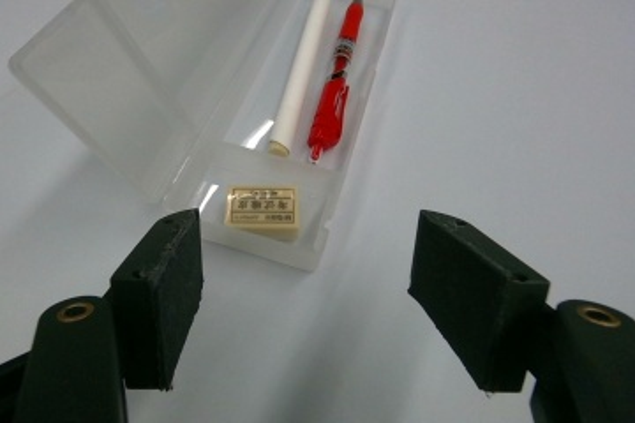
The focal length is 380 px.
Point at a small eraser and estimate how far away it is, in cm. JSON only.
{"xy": [260, 207], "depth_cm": 17.1}
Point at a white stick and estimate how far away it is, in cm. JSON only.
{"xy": [290, 111], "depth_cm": 20.5}
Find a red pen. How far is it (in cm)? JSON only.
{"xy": [325, 133], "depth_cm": 19.9}
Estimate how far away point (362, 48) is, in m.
0.25
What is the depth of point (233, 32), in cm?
25.9
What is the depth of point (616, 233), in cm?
17.9
